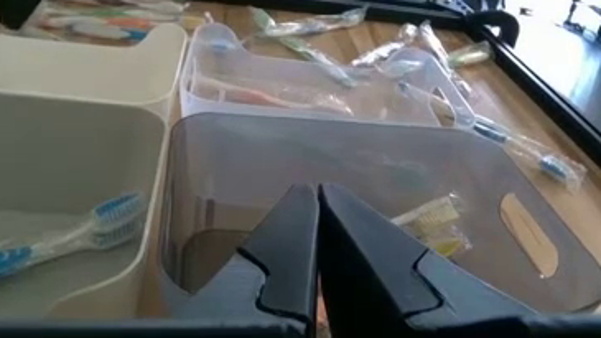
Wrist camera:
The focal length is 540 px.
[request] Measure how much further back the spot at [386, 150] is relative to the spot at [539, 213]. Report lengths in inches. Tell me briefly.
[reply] Measured from the camera, the spot at [386, 150] sits behind the spot at [539, 213] by 1.9 inches.
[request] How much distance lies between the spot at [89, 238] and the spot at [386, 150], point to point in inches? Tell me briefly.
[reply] The distance from the spot at [89, 238] to the spot at [386, 150] is 7.1 inches.
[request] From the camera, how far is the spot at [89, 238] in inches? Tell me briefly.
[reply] The camera is separated from the spot at [89, 238] by 11.5 inches.
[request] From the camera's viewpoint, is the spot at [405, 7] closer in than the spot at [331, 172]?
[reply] nope
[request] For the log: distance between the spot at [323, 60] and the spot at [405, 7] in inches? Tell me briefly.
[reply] Straight-line distance, the spot at [323, 60] to the spot at [405, 7]: 9.9 inches.
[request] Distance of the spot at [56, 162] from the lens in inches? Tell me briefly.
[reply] Along the camera's viewing axis, the spot at [56, 162] is 12.1 inches out.
